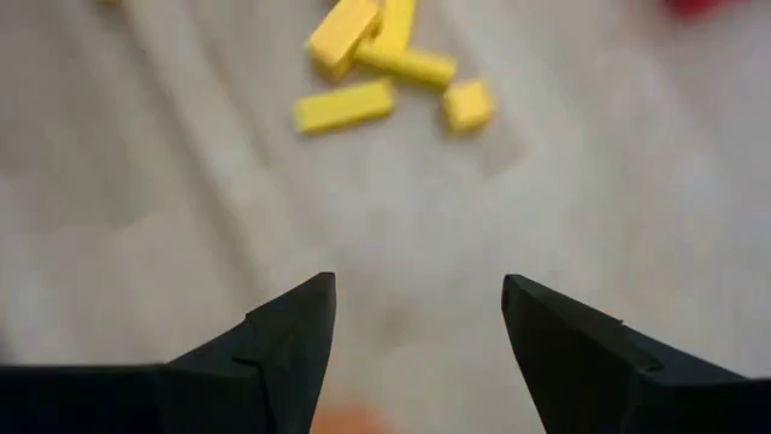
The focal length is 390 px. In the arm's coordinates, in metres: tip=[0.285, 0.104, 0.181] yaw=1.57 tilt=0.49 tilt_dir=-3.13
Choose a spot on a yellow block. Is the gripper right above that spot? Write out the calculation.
Yellow block: at (335, 109)
Going straight down, the gripper lands at: (402, 275)
Gap right in the image ≈ -0.053 m
Gap up in the image ≈ 0.127 m
Image right, in the arm's axes = (cos(yaw), sin(yaw)) = (cos(1.57), sin(1.57)) = (0.001, 1.000)
Image up, in the arm's axes = (-sin(yaw), cos(yaw)) = (-1.000, 0.001)
Move = gap right × image right + gap up × image up = -0.053 × (0.001, 1.000) + 0.127 × (-1.000, 0.001) = (-0.127, -0.053) m
Goal = tip + move = (0.285, 0.104) + (-0.127, -0.053) = (0.158, 0.051) m
Distance to move = √((-0.127)² + (-0.053)²) = 0.138 m
Lined up (within 0.02 m)? 0.138 ≥ 0.02, so no
